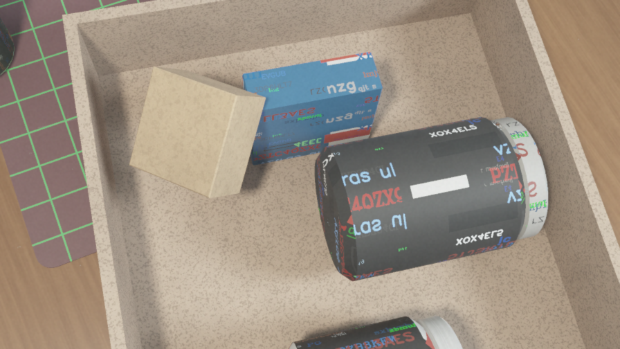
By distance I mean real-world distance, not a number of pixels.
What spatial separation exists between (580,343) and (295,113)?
245 millimetres

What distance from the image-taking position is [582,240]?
0.48 meters

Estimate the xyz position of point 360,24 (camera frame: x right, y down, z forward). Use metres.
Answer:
(0.037, -0.111, 0.558)

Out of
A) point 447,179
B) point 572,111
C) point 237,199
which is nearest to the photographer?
point 447,179

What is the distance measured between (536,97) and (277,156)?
0.18m

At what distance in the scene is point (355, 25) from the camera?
0.56m

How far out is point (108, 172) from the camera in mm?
489

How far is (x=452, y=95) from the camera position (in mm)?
556

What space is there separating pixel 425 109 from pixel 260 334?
201 mm

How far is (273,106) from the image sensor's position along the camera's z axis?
1.499 ft

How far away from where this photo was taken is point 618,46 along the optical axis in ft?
1.92

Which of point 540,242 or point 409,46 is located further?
point 409,46

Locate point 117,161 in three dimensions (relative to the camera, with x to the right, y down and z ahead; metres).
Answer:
(-0.133, -0.009, 0.519)

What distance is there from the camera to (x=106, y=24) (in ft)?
1.58

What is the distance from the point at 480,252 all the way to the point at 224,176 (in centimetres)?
16.8

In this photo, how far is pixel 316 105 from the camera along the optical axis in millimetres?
466

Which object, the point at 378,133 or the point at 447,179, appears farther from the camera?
the point at 378,133
